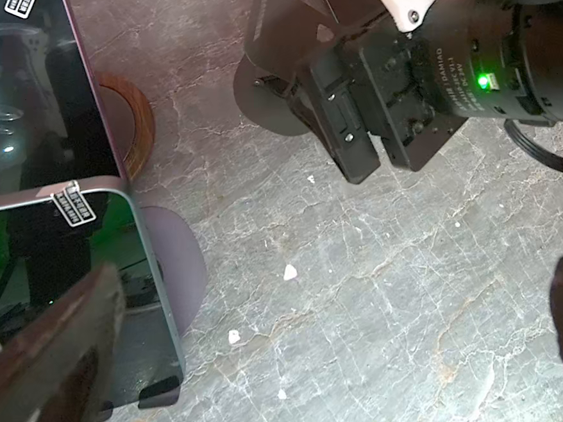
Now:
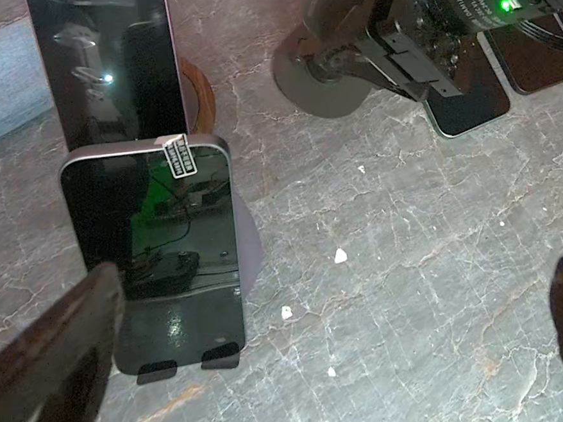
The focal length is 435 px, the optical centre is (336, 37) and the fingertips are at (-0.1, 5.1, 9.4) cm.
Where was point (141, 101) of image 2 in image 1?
[68, 128]
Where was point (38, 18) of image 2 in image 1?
out of view
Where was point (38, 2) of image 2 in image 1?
out of view
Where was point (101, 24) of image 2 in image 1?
[5, 55]
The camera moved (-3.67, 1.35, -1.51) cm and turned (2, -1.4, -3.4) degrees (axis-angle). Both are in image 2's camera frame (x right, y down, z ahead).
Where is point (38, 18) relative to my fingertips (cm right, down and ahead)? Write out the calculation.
Same point in image 1: out of view, so can't triangulate
Depth ~ 23.6 cm
Right of the camera = (x - centre x) * depth / focal length = (38 - 336) * 23.6 / 435 = -16.2 cm
Down from the camera = (y - centre y) * depth / focal length = (18 - 37) * 23.6 / 435 = -1.0 cm
From the fingertips = (right, down, depth) - fingertips = (-16.2, -1.0, 23.6) - (-0.1, 5.1, 9.4) = (-16.1, -6.1, 14.2) cm
Is that point where the fingertips would close? no
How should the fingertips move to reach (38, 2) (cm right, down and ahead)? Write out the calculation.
Same point in image 1: out of view, so can't triangulate
Depth ~ 23.3 cm
Right of the camera = (x - centre x) * depth / focal length = (38 - 336) * 23.3 / 435 = -16.0 cm
Down from the camera = (y - centre y) * depth / focal length = (2 - 37) * 23.3 / 435 = -1.9 cm
From the fingertips = (right, down, depth) - fingertips = (-16.0, -1.9, 23.3) - (-0.1, 5.1, 9.4) = (-15.9, -7.0, 13.9) cm
Is that point where the fingertips would close? no
